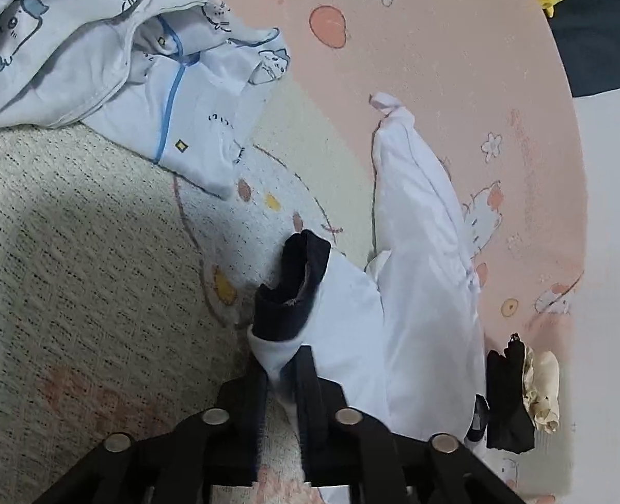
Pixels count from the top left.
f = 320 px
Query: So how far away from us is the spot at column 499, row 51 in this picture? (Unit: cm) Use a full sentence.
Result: The spot at column 499, row 51 lies at roughly 38 centimeters from the camera.
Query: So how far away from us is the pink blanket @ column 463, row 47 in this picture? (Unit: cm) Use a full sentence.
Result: The pink blanket @ column 463, row 47 lies at roughly 38 centimeters from the camera.
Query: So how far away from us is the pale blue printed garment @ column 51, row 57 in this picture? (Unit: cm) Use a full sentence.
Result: The pale blue printed garment @ column 51, row 57 lies at roughly 6 centimeters from the camera.
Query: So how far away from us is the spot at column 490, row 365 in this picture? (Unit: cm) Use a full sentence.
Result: The spot at column 490, row 365 lies at roughly 60 centimeters from the camera.
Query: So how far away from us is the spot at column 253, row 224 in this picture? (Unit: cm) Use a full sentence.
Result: The spot at column 253, row 224 lies at roughly 14 centimeters from the camera.
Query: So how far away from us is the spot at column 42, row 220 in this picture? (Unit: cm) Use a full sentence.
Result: The spot at column 42, row 220 lies at roughly 7 centimeters from the camera.
